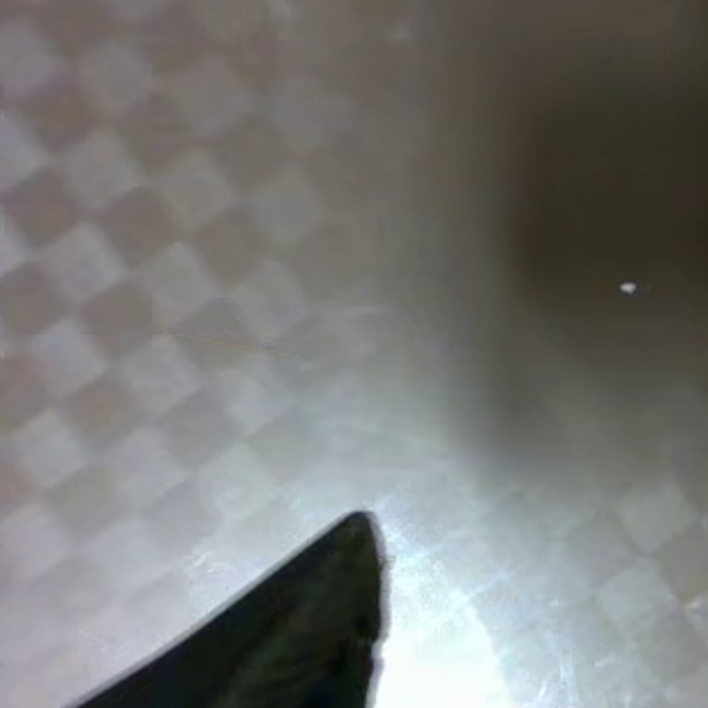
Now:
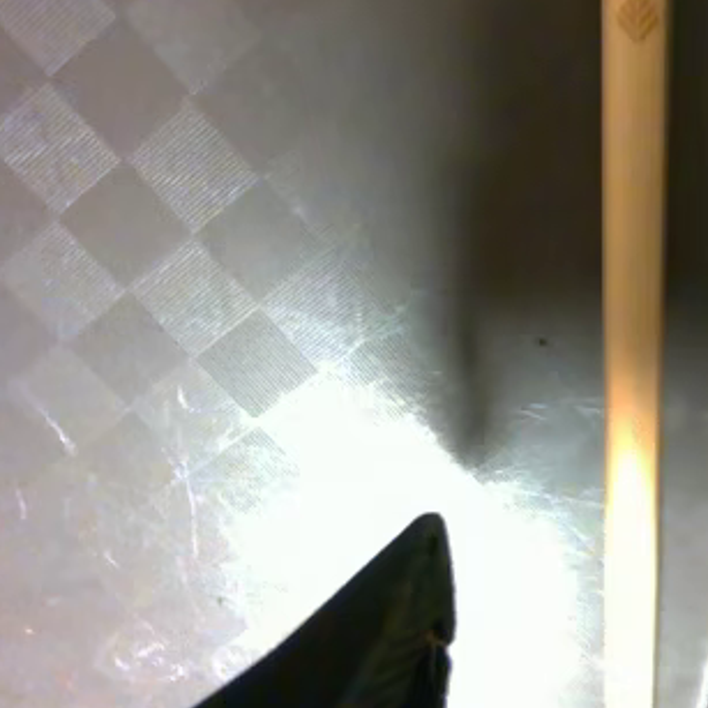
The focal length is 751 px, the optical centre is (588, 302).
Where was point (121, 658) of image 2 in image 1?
out of view
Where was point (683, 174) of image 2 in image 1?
out of view
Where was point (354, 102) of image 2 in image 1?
out of view
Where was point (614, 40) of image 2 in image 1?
out of view
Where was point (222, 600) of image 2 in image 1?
out of view
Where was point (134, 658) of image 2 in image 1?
out of view
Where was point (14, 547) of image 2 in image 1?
out of view
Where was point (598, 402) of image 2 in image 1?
out of view
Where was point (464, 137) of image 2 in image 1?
out of view
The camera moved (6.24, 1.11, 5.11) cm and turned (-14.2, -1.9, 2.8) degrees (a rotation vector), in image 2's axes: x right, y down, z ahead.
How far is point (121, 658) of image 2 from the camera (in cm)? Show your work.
In image 1: out of view, so can't triangulate
Estimated depth ≈ 11.9 cm
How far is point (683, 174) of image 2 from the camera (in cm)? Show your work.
In image 1: out of view, so can't triangulate
Estimated depth ≈ 9.8 cm
